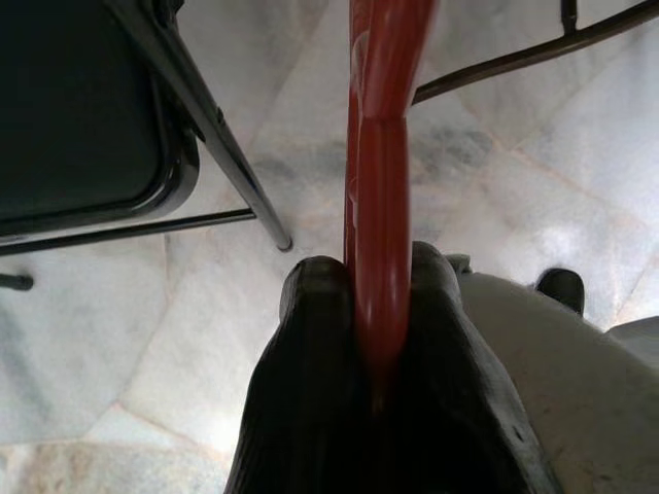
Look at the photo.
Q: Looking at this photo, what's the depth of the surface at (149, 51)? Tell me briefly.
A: Roughly 0.224 m from the viewpoint.
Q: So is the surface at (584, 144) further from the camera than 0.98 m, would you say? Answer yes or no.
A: no
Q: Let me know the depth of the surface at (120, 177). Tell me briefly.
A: Somewhere near 0.250 m.
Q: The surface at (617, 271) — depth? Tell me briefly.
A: About 0.629 m from the camera.
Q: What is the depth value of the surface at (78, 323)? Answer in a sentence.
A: The camera is 0.655 m from the surface at (78, 323).
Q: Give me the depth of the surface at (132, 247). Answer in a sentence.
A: Its depth is about 0.645 m.
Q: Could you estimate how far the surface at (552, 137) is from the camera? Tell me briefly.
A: Depth: 0.619 m.
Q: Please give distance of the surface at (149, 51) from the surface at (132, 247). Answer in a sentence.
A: It comes to 0.484 m.
